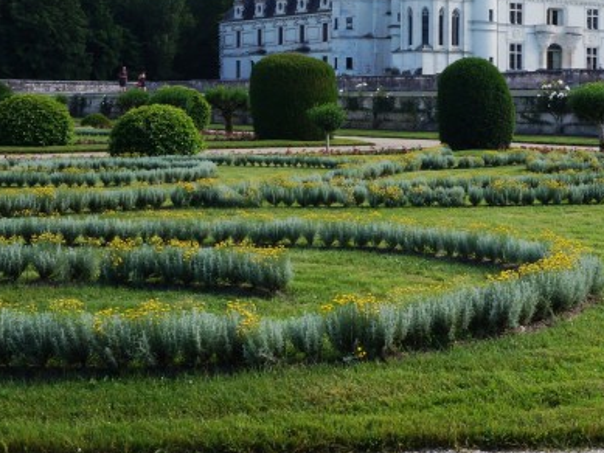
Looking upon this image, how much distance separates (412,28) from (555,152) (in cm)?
4500

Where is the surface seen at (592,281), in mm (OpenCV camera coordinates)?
(2488, 481, 9516)

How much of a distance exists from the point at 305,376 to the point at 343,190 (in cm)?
950

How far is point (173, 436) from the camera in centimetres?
654

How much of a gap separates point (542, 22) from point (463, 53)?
286 inches

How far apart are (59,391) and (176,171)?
1305cm

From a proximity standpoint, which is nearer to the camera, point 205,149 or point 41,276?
point 41,276

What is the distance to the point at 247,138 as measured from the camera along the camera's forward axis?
3450 centimetres

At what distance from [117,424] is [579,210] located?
1034 centimetres

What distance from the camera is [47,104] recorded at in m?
30.7

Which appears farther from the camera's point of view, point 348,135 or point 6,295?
point 348,135

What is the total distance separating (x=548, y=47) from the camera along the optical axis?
7189 centimetres

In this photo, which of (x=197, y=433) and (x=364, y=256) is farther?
(x=364, y=256)

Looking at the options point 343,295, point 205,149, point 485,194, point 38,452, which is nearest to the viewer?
point 38,452

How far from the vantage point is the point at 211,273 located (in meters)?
10.4

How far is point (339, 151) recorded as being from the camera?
90.8ft

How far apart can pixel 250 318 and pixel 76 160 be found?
52.4 ft

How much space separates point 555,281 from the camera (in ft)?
29.1

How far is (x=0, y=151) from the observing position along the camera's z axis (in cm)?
3001

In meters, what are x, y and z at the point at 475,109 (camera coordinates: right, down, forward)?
(4.34, -2.92, 27.72)

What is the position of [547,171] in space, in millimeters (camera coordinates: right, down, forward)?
(4660, -1030, 21035)

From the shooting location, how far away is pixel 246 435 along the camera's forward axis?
6519mm

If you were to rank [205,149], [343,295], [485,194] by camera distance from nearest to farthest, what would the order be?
[343,295] → [485,194] → [205,149]
